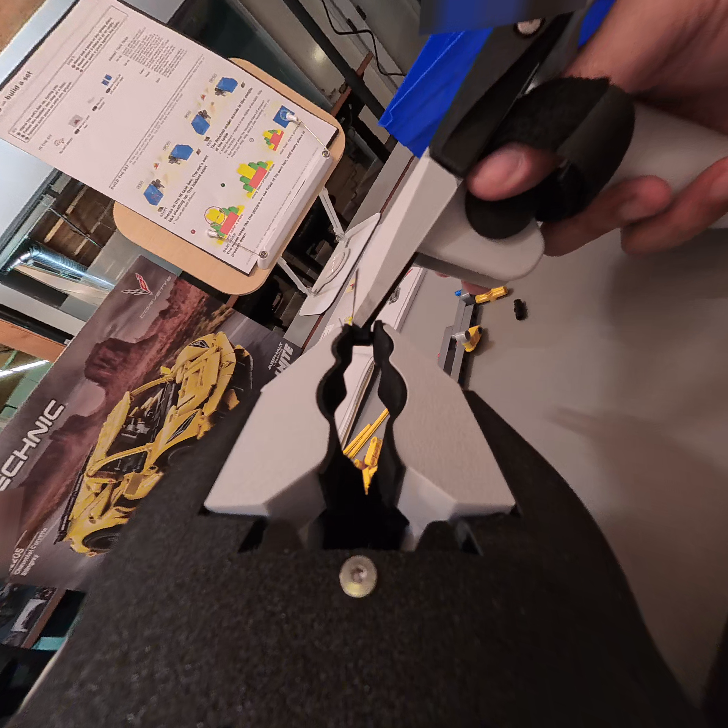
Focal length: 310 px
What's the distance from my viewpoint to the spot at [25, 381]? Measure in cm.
355.4 cm or so.
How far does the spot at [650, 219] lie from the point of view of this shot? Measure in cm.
Maybe 12.3 cm.
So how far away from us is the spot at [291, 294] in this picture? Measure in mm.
The depth is 3414 mm.
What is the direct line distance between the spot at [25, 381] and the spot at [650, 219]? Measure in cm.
Roughly 531.4 cm in a straight line.
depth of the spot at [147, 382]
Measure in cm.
39.6 cm from the camera.
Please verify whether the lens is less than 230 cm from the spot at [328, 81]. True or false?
False.
